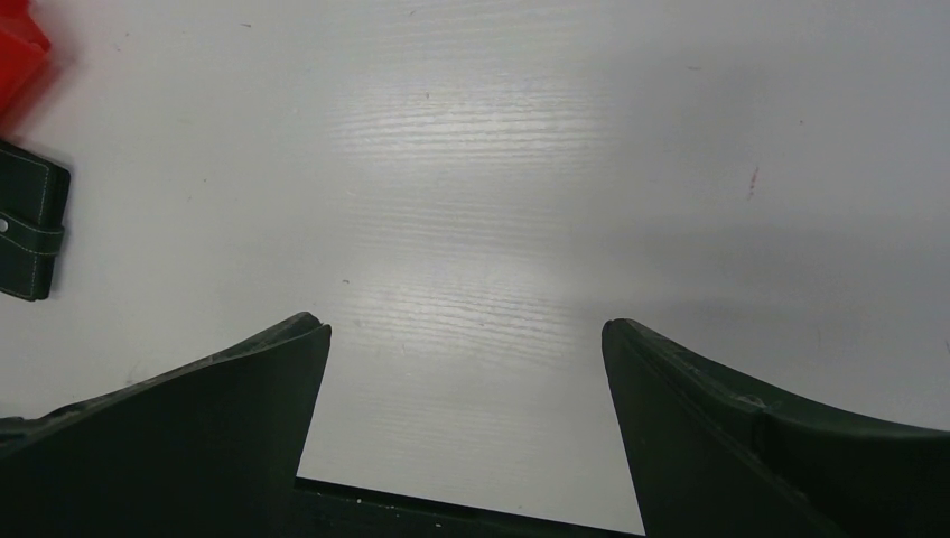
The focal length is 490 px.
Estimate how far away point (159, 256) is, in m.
0.337
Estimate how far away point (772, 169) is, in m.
0.246
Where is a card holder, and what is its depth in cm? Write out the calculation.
Pixel: (34, 179)
Opposite edges: (35, 155), (35, 299)
Size in pixels = 299 - 155 = 144 px
Physical size ~ 10.4 cm
Distance from the camera = focal length * physical size / size in pixels = 490 * 10.4 / 144 = 35.4 cm
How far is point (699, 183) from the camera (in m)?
0.254
